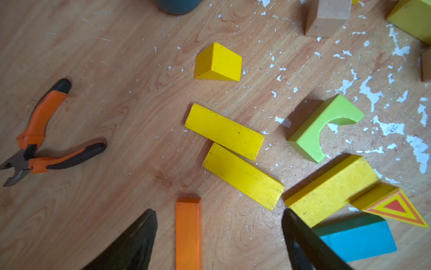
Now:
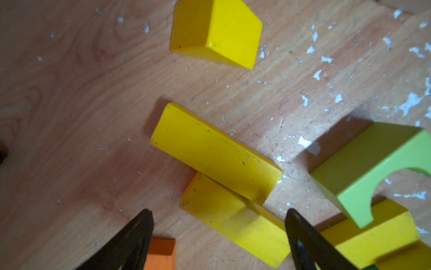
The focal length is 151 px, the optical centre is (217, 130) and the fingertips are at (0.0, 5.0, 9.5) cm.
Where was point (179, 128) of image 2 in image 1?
[200, 115]
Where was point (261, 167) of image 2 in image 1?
[250, 134]
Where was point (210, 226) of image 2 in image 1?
[222, 179]
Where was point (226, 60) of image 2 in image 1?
[223, 77]
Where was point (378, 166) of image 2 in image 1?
[318, 119]
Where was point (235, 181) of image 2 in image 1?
[235, 145]
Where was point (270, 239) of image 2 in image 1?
[264, 185]
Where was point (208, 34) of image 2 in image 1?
[211, 65]
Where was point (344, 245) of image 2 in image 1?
[320, 187]
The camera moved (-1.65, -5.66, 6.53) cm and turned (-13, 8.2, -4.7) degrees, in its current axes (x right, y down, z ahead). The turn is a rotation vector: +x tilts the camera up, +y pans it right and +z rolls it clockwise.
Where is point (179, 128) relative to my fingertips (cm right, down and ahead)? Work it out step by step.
In image 1: (200, 115)
Lens distortion: small
With the camera's turn undone = (200, 115) rotated by (13, -8.2, 4.7) degrees = (179, 76)
Disparity in y = 76 - 128 = -52 px
Pixels from centre = 76 - 130 = -54 px
Depth = (focal length * move down - pixels from centre * move ahead) / disparity = (151 * (-5.66) - (-54) * 6.53) / (-52) = (-854.66 - (-352.62)) / (-52) = -502.04 / (-52) = 9.7 cm
Right of the camera = (x - centre x) * depth / focal length = (179 - 217) * 9.7 / 151 = -2.4 cm
Down from the camera = (y - centre y) * depth / focal length = (128 - 130) * 9.7 / 151 = -0.1 cm
From the fingertips = (right, down, depth) - fingertips = (-2.4, -0.1, 9.7) - (0.0, 5.0, 9.5) = (-2.4, -5.1, 0.2) cm
Is that point where the fingertips would close? no
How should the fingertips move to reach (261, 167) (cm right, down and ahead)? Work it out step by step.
In image 1: (250, 134)
Lens distortion: small
With the camera's turn undone = (250, 134) rotated by (13, -8.2, 4.7) degrees = (229, 101)
Disparity in y = 101 - 167 = -66 px
Pixels from centre = 101 - 130 = -29 px
Depth = (focal length * move down - pixels from centre * move ahead) / disparity = (151 * (-5.66) - (-29) * 6.53) / (-66) = (-854.66 - (-189.37)) / (-66) = -665.29 / (-66) = 10.1 cm
Right of the camera ≈ 2.9 cm
Down from the camera ≈ 2.3 cm
From the fingertips = (right, down, depth) - fingertips = (2.9, 2.3, 10.1) - (0.0, 5.0, 9.5) = (2.9, -2.7, 0.6) cm
Is that point where the fingertips would close? no
